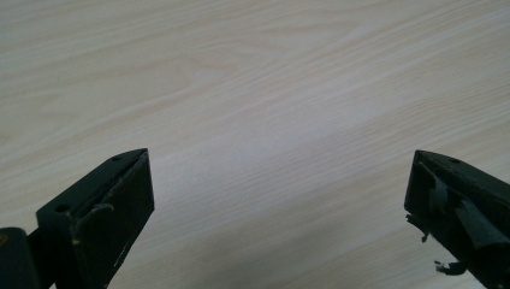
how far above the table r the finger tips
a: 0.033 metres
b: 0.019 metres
a
